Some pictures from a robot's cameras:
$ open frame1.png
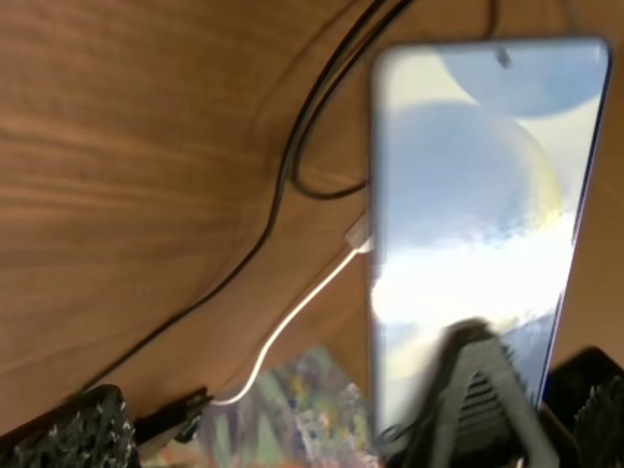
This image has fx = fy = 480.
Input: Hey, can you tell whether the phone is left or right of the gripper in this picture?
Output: Right.
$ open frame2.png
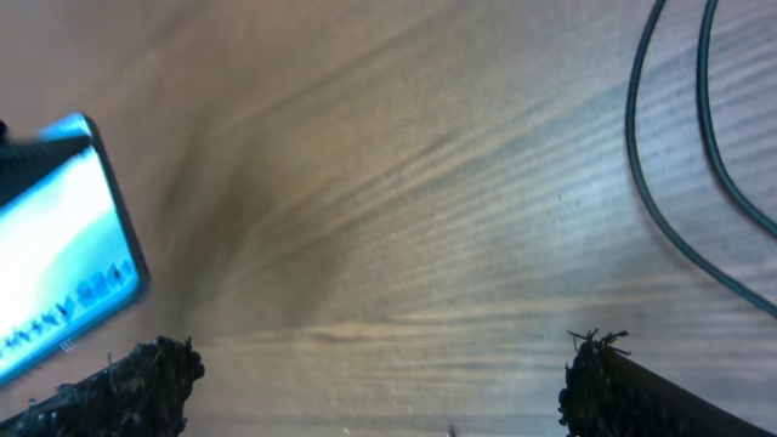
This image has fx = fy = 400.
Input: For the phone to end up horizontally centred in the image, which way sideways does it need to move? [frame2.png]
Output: Right.
